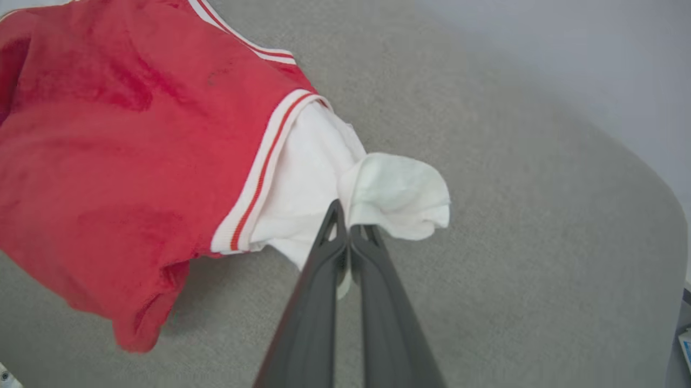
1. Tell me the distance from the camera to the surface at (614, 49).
~334 millimeters
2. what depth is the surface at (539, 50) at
~392 millimeters
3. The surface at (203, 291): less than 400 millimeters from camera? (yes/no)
yes
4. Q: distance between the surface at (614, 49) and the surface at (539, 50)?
~91 millimeters
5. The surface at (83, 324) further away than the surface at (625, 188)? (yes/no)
no
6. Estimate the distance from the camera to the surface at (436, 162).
~235 millimeters
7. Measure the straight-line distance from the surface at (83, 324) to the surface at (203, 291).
~91 millimeters
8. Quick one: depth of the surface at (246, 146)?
~181 millimeters
